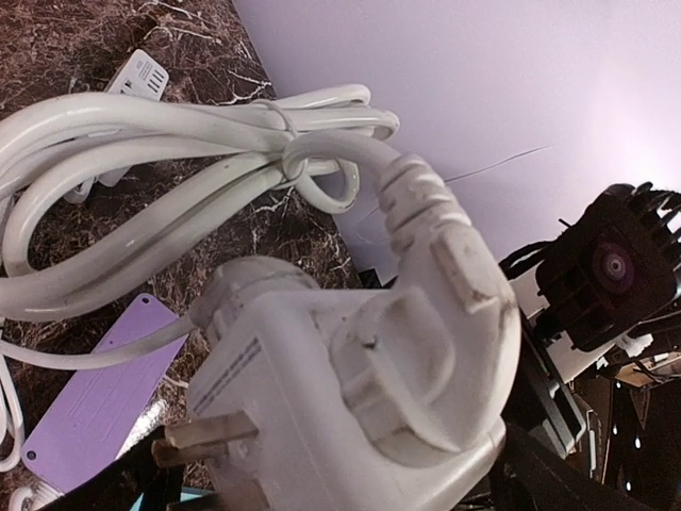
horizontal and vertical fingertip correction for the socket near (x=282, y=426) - left: 1.1 cm and up: 3.4 cm
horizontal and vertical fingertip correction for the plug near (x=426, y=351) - right: 1.3 cm and up: 5.0 cm
